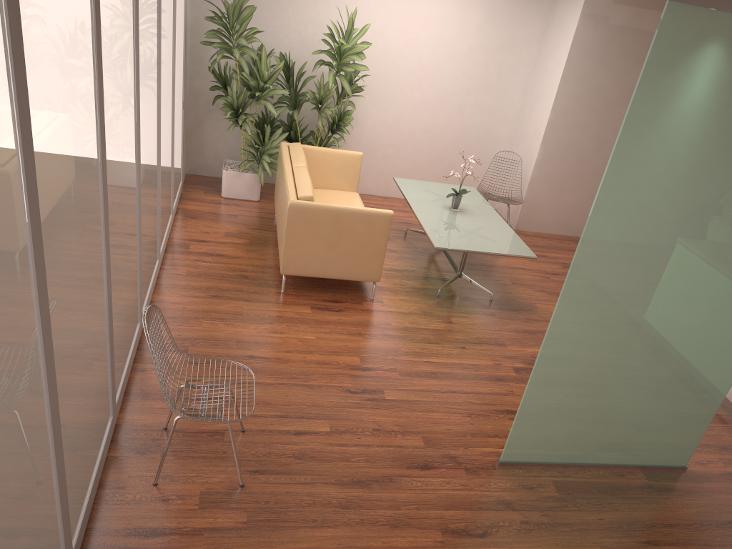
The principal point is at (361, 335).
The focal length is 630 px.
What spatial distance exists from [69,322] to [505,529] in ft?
7.89

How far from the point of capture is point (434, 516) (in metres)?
3.41

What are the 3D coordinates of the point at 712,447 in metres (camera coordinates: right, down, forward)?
(2.46, 0.78, 4.42)

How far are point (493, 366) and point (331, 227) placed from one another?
5.56ft

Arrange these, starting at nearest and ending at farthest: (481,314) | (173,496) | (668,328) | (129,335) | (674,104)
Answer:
(674,104), (173,496), (668,328), (129,335), (481,314)

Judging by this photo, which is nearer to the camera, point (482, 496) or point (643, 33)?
point (482, 496)

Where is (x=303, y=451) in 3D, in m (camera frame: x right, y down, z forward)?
(-0.34, 0.67, 3.68)

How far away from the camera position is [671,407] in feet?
12.6

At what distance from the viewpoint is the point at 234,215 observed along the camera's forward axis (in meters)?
6.63

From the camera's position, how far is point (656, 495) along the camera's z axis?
387 cm

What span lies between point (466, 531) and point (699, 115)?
2317 millimetres

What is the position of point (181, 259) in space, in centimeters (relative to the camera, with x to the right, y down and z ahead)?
(-158, -67, 555)

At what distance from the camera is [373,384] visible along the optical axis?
4388 mm

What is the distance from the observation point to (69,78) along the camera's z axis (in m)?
2.20

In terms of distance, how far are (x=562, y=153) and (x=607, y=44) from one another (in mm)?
1187

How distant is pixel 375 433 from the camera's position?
12.9ft

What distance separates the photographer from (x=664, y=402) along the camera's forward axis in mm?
3796

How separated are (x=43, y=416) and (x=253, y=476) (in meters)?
1.47

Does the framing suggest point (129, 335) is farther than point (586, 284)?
Yes

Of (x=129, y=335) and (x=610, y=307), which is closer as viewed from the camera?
(x=610, y=307)

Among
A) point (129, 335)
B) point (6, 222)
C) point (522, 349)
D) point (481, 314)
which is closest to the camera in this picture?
point (6, 222)

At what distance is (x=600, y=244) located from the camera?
3151 mm

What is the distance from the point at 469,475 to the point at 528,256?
2424 mm
